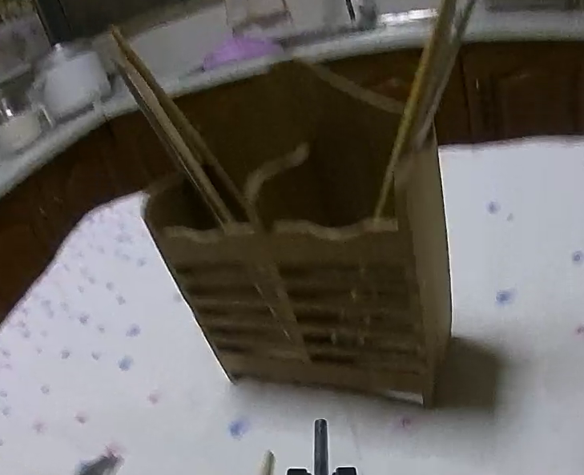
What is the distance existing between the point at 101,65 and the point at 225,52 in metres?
0.594

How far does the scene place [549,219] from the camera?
14.99 inches

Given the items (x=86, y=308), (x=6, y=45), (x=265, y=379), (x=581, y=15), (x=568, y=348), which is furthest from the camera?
(x=6, y=45)

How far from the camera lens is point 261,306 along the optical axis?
10.61 inches

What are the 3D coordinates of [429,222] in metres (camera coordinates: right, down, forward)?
(0.066, -0.009, 0.233)

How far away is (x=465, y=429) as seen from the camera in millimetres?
236

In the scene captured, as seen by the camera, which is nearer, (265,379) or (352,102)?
(352,102)

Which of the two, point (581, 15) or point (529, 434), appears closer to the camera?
point (529, 434)

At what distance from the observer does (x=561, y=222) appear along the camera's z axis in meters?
0.373

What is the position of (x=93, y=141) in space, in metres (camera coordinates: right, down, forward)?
(-0.618, -0.328, 1.459)

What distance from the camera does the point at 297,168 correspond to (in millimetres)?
257

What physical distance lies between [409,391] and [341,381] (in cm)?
4.1

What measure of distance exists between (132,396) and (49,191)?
1.139 meters

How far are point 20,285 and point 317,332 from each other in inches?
45.60

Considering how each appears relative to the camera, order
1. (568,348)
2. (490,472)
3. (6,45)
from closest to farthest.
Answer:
(490,472) → (568,348) → (6,45)

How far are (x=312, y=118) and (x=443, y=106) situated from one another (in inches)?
40.50

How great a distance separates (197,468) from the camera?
0.262 meters

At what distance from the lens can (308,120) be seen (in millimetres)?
267

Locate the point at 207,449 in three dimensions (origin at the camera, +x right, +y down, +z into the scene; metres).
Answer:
(-0.052, 0.125, 0.273)

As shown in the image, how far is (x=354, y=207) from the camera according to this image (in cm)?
27.6

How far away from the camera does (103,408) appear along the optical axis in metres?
0.331

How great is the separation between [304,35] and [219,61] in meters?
0.353

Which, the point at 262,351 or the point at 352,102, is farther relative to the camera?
the point at 262,351
